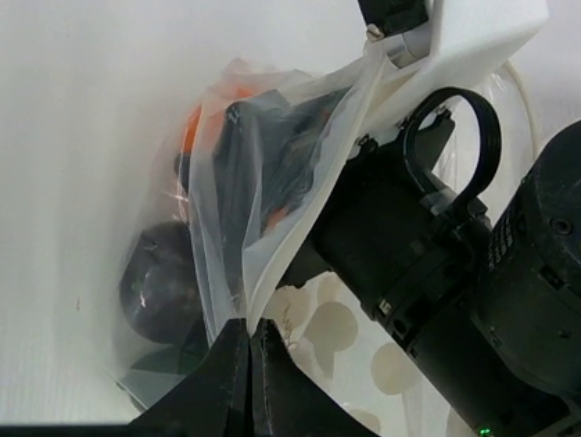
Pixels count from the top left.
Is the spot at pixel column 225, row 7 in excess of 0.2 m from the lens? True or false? True.
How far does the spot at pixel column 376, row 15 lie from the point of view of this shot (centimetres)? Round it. Roughly 17 cm.
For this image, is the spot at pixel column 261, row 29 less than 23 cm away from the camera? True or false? False.
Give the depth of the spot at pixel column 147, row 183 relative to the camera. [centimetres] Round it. Roughly 32 cm.
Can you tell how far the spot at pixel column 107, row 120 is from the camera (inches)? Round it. Roughly 12 in.
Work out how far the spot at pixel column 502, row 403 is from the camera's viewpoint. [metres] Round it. Roughly 0.17 m.
